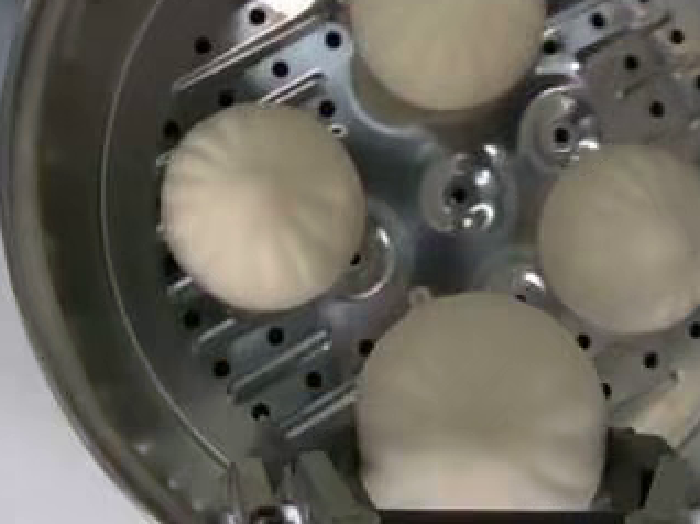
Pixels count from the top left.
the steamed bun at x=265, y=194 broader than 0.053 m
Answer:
yes
